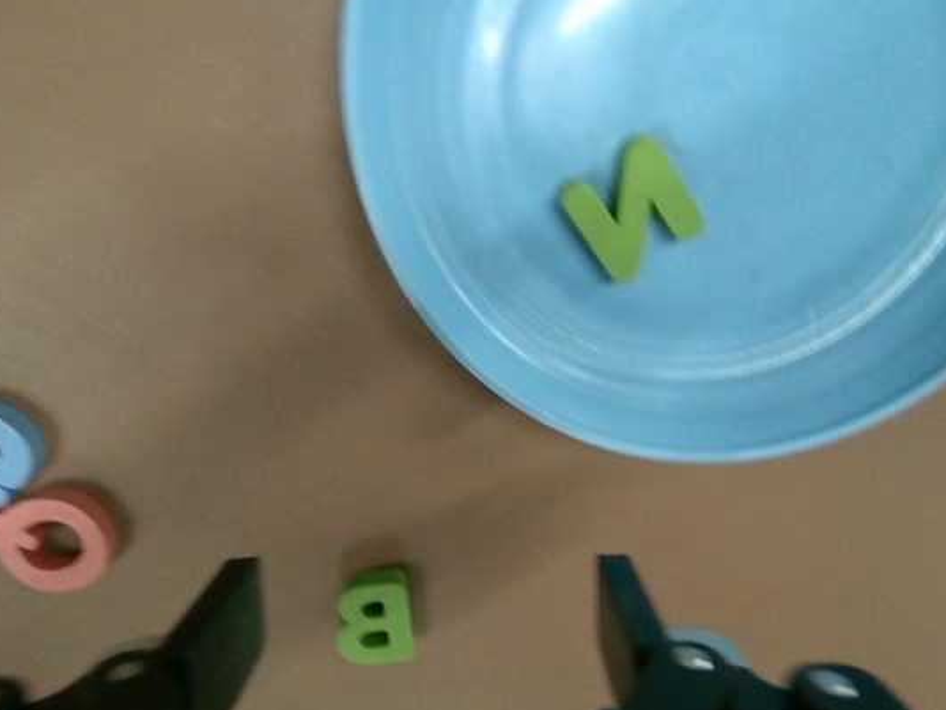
<question>Determine, in the wrist camera frame, whether the TCP must shift up or down to point straight at the blue plate at (826, 59).</question>
<answer>Up.</answer>
<question>tcp to the blue plate at (826, 59) along the approach axis, how far
In inches, please.</question>
<answer>1.3 in.</answer>
<question>distance left right from fingers to the blue plate at (826, 59)? In inches, please.</question>
<answer>Right 4.2 in.</answer>
